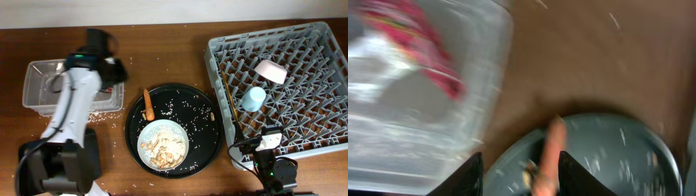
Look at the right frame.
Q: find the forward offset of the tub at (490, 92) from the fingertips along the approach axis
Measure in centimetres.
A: 14.6 centimetres
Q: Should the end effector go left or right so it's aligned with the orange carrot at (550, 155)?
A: right
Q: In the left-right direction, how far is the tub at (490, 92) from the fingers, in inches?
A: left 1.7 inches
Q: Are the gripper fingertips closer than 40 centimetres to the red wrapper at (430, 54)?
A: yep
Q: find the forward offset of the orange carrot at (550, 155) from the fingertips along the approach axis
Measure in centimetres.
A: 11.0 centimetres
